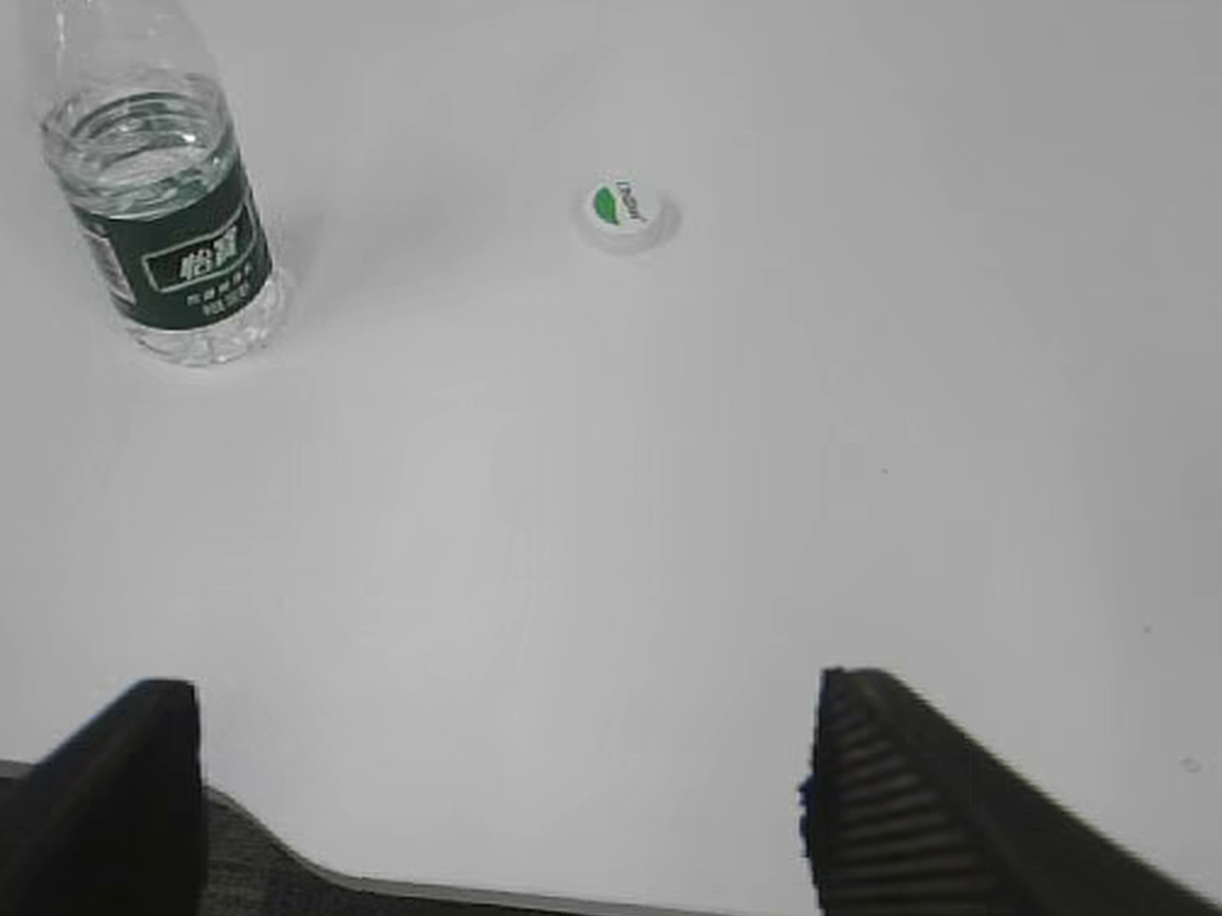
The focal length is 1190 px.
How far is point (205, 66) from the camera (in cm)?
37.4
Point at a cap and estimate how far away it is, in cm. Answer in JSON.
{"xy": [625, 212], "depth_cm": 46.1}
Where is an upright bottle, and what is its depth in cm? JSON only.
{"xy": [173, 217], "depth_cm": 37.9}
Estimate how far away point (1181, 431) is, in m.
0.412
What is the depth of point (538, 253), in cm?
46.6
